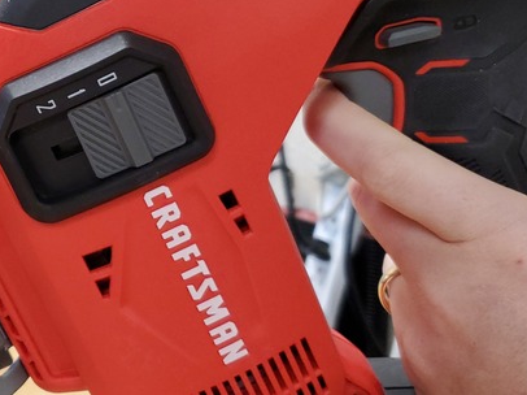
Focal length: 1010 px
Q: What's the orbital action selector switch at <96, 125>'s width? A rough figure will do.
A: 0.05 meters.
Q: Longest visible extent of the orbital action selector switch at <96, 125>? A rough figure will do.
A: 0.07 meters.
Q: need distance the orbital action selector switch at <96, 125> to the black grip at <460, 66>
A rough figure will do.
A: 0.14 meters.
